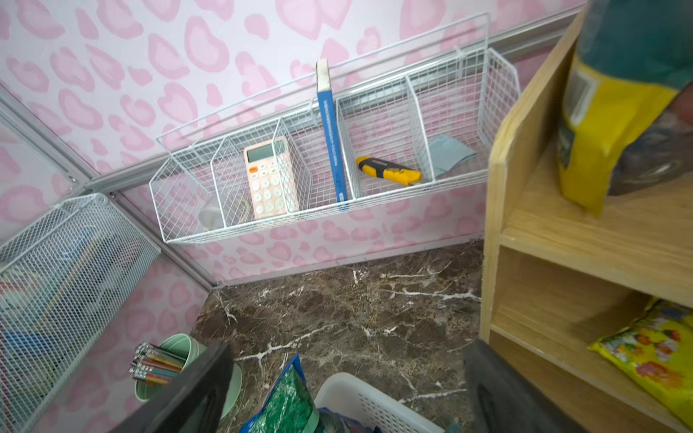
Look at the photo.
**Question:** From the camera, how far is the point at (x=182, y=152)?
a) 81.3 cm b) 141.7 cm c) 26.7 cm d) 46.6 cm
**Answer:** d

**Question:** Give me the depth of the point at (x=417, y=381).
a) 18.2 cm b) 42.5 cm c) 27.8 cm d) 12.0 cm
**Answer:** b

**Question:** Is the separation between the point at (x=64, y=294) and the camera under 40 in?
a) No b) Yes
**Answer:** b

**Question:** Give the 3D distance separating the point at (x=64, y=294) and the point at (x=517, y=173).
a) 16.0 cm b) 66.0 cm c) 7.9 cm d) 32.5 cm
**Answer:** b

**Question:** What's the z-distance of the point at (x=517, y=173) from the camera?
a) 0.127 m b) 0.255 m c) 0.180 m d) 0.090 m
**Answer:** c

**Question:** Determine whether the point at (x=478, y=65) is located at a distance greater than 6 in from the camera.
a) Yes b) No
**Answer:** a

